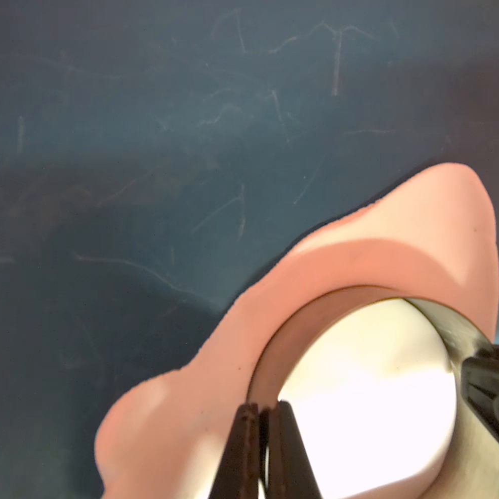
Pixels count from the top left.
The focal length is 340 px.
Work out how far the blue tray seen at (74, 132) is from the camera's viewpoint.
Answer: 91 mm
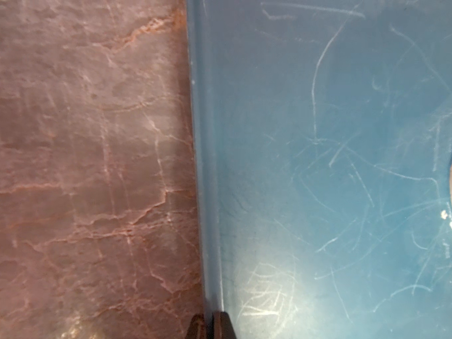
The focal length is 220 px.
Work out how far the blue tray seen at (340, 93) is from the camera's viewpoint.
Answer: 101 mm
